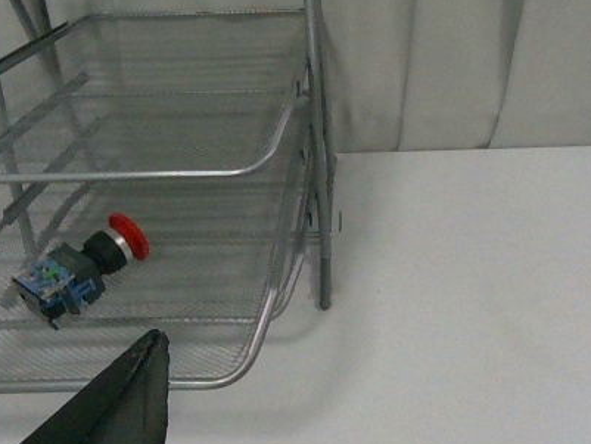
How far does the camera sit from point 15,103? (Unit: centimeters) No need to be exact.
55 cm
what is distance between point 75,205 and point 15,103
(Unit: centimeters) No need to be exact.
11 cm
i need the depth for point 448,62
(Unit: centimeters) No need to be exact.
64 cm
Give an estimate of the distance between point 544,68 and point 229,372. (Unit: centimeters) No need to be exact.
51 cm
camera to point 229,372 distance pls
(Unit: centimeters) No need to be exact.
32 cm
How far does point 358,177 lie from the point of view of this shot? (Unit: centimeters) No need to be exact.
68 cm
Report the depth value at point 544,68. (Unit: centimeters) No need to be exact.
64 cm
